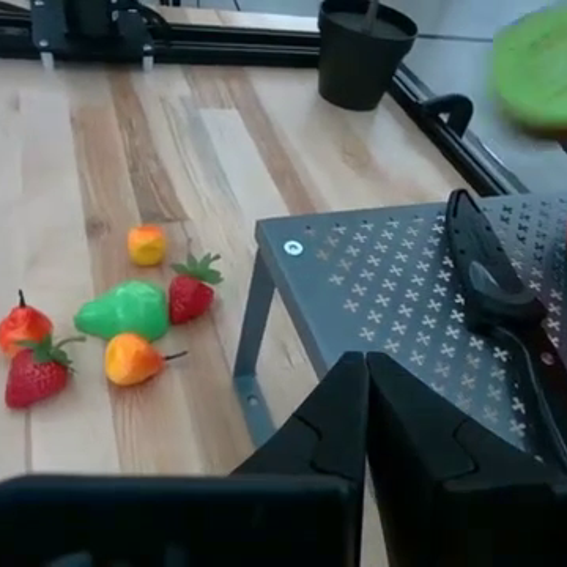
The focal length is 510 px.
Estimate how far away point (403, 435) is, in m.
0.071
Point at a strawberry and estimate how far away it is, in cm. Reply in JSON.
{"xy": [192, 293], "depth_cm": 35.4}
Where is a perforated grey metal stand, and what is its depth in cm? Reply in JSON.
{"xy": [364, 281], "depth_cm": 23.6}
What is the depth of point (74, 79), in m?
0.556
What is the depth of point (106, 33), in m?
0.578
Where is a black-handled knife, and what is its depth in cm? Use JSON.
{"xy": [503, 309], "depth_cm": 21.8}
